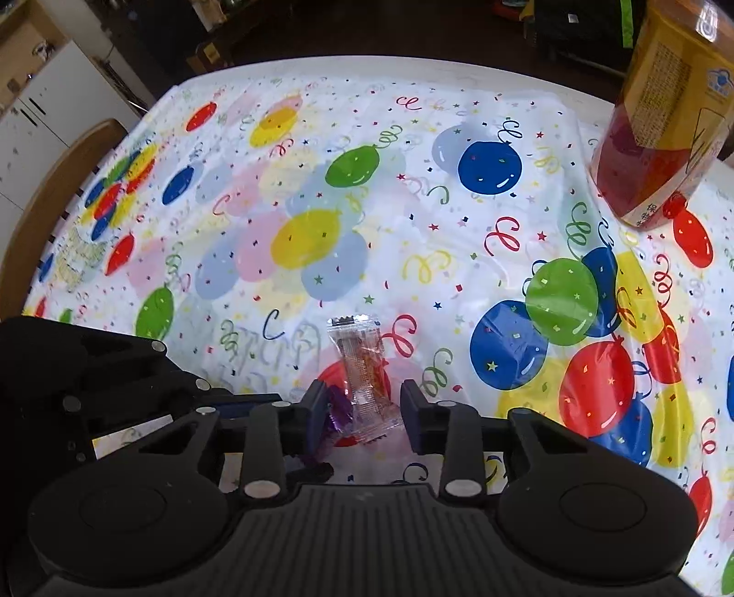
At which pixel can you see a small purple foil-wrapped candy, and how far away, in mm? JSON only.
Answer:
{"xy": [340, 411], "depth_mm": 160}

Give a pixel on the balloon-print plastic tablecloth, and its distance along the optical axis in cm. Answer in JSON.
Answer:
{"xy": [321, 193], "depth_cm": 23.1}

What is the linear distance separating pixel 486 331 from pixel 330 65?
0.32 m

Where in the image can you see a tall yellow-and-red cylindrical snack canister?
(665,129)

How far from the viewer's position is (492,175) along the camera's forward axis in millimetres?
204

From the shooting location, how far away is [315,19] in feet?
6.09

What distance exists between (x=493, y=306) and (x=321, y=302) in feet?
0.32

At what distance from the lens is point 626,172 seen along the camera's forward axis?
0.472 feet

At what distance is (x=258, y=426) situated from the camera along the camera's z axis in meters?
0.08

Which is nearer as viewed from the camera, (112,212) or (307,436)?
(307,436)

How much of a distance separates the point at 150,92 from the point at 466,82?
2.42m

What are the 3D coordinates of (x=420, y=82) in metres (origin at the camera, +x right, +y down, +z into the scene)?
(0.051, -0.199, 0.256)

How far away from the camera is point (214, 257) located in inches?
9.23

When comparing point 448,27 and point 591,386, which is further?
point 448,27

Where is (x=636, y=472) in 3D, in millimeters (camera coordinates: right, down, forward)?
(58, 35, 49)

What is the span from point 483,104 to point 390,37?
187.0cm

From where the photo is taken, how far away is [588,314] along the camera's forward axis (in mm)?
159

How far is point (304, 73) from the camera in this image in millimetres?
306

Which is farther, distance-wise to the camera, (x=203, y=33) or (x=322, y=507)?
(x=203, y=33)

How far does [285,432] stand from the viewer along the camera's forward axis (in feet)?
0.29
